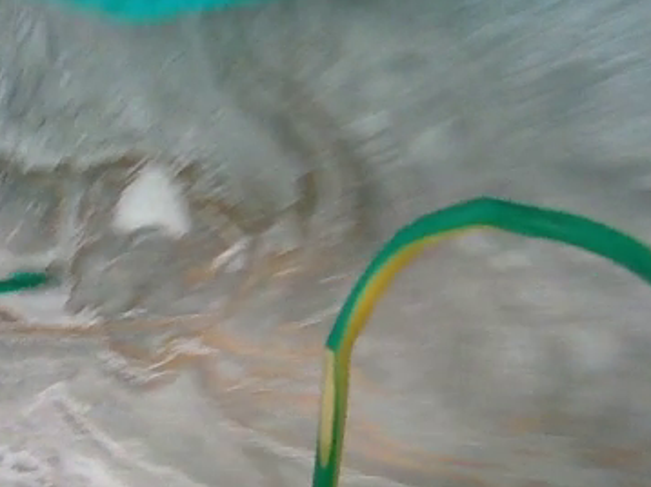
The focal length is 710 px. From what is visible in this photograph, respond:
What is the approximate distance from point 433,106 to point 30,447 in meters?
0.125

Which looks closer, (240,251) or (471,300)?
(471,300)

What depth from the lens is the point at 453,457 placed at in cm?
13.5

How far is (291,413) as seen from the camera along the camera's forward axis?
148 millimetres

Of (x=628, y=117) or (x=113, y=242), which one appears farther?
(x=113, y=242)

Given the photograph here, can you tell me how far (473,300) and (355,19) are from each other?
2.74 inches

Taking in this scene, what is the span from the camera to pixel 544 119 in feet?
0.467

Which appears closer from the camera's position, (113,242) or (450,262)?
(450,262)

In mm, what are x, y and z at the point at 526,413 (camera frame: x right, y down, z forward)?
(37, 32, 132)

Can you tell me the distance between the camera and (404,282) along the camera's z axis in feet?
0.477

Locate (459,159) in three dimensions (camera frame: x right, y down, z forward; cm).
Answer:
(2.7, -1.7, 14.7)

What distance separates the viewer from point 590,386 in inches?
5.07

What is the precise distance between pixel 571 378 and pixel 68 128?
138mm

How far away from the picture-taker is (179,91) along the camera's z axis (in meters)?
0.176

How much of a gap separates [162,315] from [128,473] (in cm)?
3.7

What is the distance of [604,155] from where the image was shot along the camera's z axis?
13.7 cm

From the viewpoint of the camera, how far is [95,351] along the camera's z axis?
0.553 ft

